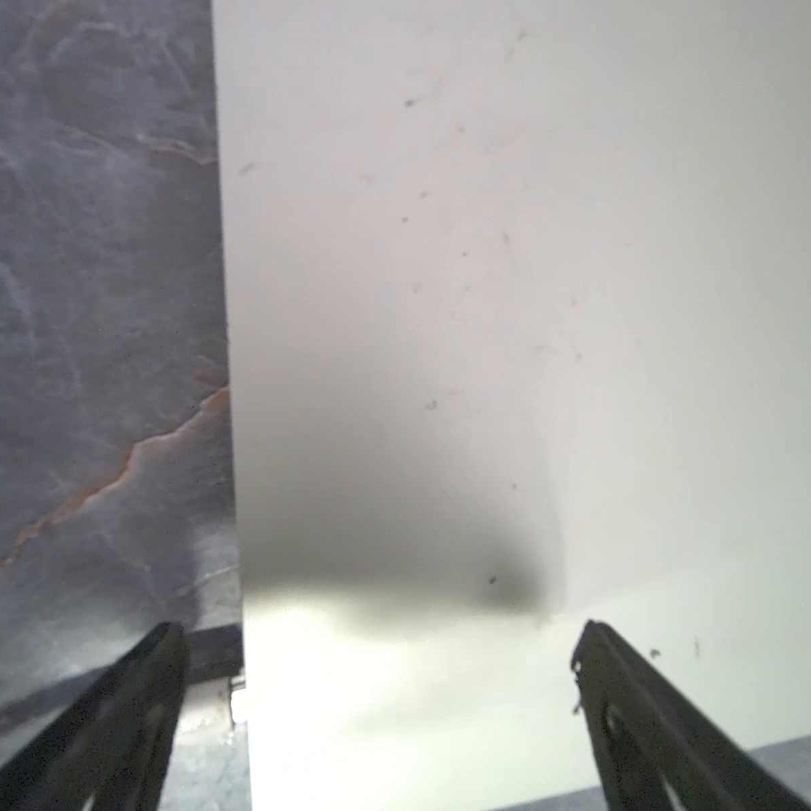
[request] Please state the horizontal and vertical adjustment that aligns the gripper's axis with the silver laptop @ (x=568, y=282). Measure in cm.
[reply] Right 4.1 cm and up 6.5 cm
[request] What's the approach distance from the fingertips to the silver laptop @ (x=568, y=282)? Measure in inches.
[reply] 1.4 in
